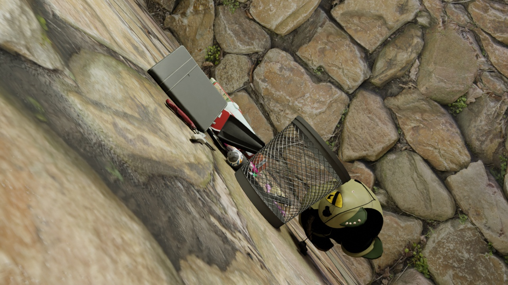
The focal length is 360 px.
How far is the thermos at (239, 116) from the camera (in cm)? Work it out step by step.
Opposite edges: (227, 102), (253, 154)
Physical size parallel to the image plane ≈ 21.1 cm
Size in the image = √((253 − 227)² + (154 − 102)²) = 58 px
Distance from the camera = focal length × physical size ÷ size in the image = 360 × 21.1 ÷ 58 = 131.0 cm
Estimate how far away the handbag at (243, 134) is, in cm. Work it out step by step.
Opposite edges: (222, 125), (256, 153)
Physical size parallel to the image plane ≈ 13.5 cm
Size in the image = √((256 − 222)² + (153 − 125)²) = 44 px
Distance from the camera = focal length × physical size ÷ size in the image = 360 × 13.5 ÷ 44 = 110.5 cm
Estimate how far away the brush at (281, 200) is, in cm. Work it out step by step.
Opposite edges: (266, 183), (286, 213)
Physical size parallel to the image plane ≈ 13.5 cm
Size in the image = √((286 − 266)² + (213 − 183)²) = 36 px
Distance from the camera = focal length × physical size ÷ size in the image = 360 × 13.5 ÷ 36 = 135.0 cm
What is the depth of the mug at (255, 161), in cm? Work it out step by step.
Opposite edges: (253, 155), (260, 171)
Physical size parallel to the image plane ≈ 6.9 cm
Size in the image = √((260 − 253)² + (171 − 155)²) = 17 px
Distance from the camera = focal length × physical size ÷ size in the image = 360 × 6.9 ÷ 17 = 146.1 cm
